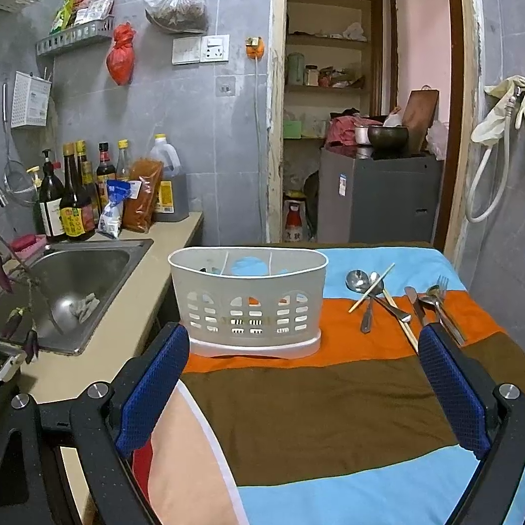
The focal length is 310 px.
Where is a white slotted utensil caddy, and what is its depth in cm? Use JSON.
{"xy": [267, 314], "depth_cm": 34.8}
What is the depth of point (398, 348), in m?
0.395
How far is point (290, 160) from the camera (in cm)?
216.1
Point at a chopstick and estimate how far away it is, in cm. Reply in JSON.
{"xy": [378, 280], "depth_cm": 54.9}
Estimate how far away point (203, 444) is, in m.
0.248
